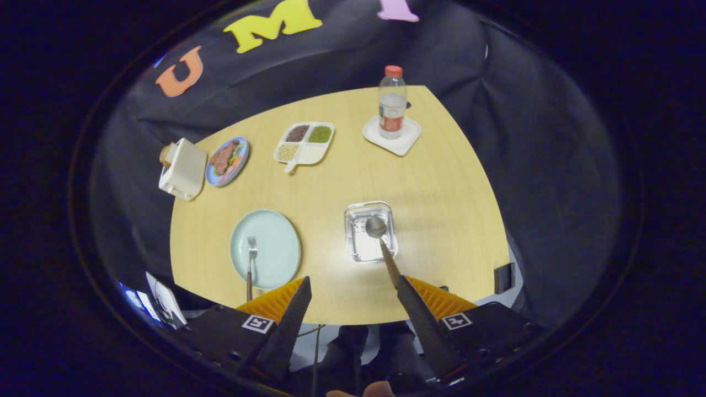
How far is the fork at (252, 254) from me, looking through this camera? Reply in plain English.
From the viewpoint of this photo, the fork at (252, 254) is 35.6 cm away.
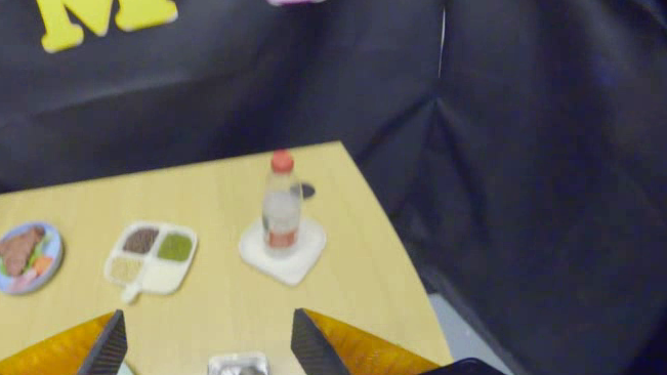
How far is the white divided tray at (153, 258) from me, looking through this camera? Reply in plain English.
From the viewpoint of this photo, the white divided tray at (153, 258) is 51.7 cm away.
